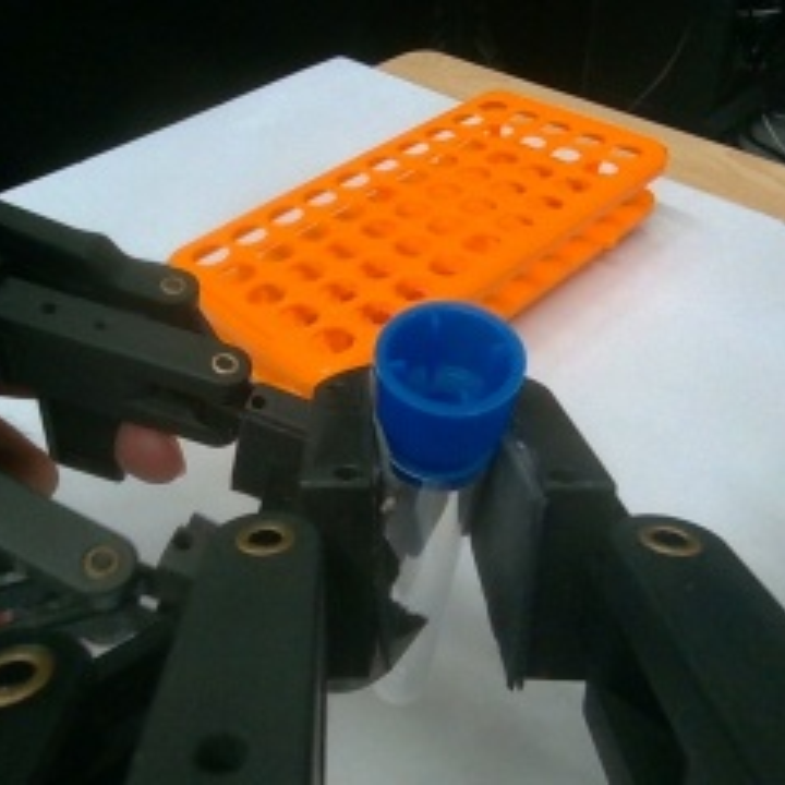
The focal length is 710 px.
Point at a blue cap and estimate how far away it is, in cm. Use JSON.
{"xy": [449, 351], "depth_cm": 7.3}
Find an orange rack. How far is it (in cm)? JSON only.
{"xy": [475, 210], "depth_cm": 34.9}
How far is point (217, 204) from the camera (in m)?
0.464
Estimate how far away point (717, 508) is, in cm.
26.8
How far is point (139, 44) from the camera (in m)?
1.125
